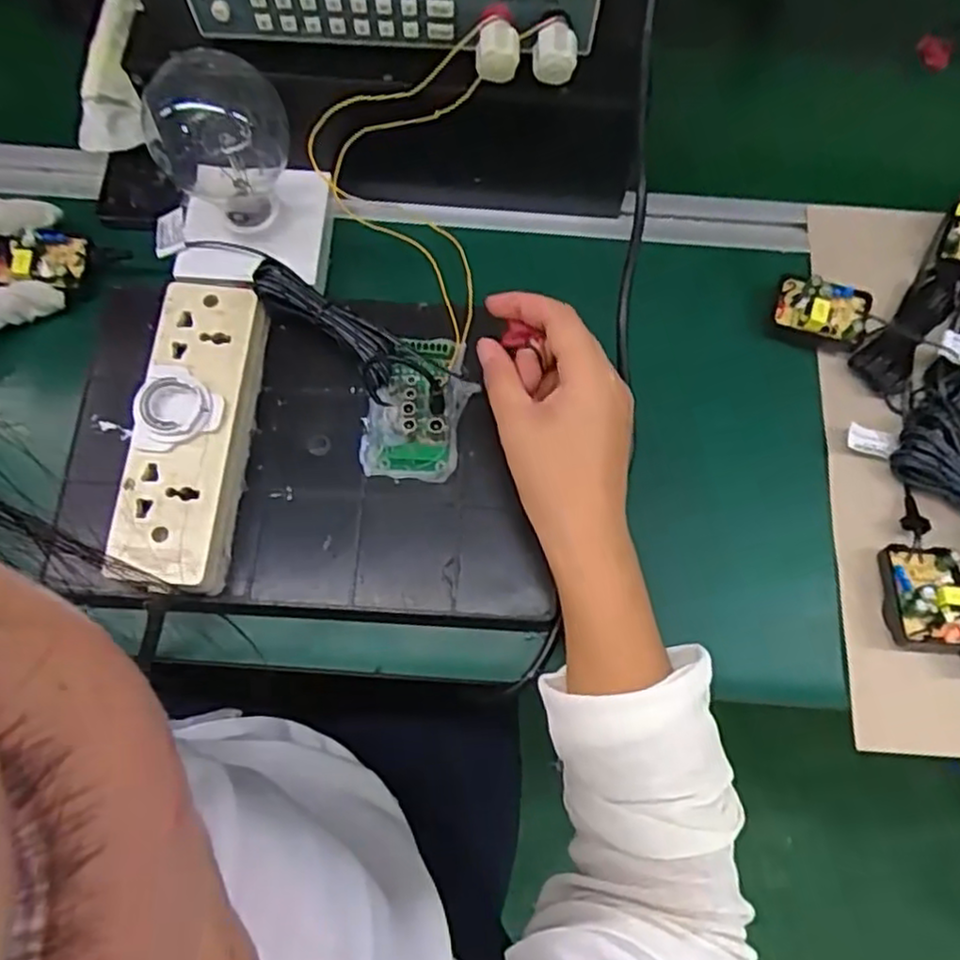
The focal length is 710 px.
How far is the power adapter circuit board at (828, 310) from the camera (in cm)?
45.7
